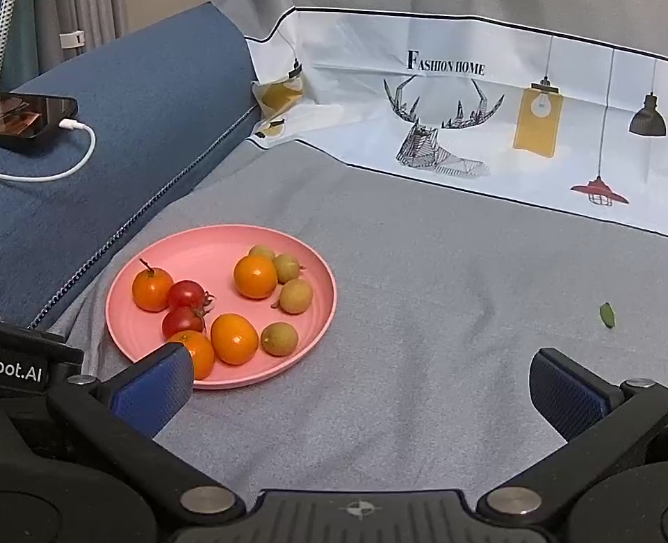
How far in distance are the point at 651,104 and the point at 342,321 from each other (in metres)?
0.565

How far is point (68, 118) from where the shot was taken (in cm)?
39.3

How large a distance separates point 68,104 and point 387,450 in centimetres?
38.6

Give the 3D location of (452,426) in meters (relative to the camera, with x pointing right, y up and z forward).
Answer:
(0.085, -0.115, 0.364)

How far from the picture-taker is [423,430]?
0.362 metres

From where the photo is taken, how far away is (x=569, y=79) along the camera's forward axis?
2.161 feet

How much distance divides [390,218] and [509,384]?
24.6cm

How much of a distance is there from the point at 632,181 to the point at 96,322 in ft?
2.189

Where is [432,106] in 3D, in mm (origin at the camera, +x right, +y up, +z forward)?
(144, 241, 727)

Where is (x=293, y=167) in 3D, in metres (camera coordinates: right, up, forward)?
(-0.050, 0.127, 0.635)

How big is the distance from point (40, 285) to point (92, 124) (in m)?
0.158

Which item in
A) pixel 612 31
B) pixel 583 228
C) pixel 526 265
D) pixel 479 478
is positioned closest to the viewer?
pixel 479 478

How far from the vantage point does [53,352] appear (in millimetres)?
128

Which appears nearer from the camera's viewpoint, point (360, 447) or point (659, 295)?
point (360, 447)

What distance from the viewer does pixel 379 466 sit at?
13.34 inches

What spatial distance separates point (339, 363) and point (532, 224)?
298 millimetres

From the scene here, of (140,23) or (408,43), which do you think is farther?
(140,23)

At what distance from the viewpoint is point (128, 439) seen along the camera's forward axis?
7.4 centimetres

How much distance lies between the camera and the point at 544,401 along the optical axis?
118 mm

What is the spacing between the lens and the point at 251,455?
13.53 inches

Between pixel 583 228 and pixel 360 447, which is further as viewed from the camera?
pixel 583 228

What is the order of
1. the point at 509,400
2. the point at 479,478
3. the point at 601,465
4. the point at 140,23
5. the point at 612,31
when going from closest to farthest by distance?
the point at 601,465, the point at 479,478, the point at 509,400, the point at 612,31, the point at 140,23

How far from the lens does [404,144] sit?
2.276ft
